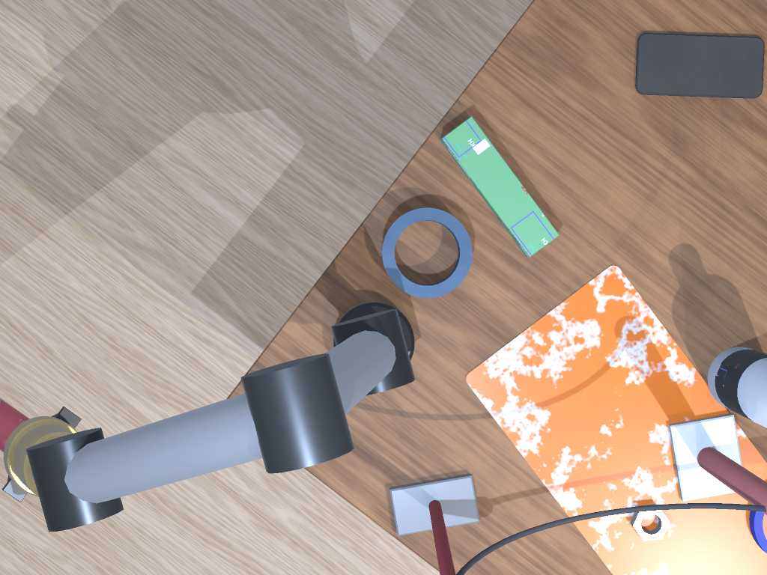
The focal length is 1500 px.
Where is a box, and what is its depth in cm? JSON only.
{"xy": [499, 187], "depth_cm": 173.8}
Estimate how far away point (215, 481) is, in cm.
270.1
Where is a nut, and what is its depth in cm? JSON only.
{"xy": [655, 532], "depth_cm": 177.5}
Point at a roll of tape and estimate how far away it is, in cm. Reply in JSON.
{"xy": [460, 264], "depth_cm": 173.3}
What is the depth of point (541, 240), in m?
1.741
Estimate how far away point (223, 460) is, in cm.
123.3
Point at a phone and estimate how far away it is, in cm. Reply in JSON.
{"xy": [699, 65], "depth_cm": 176.4}
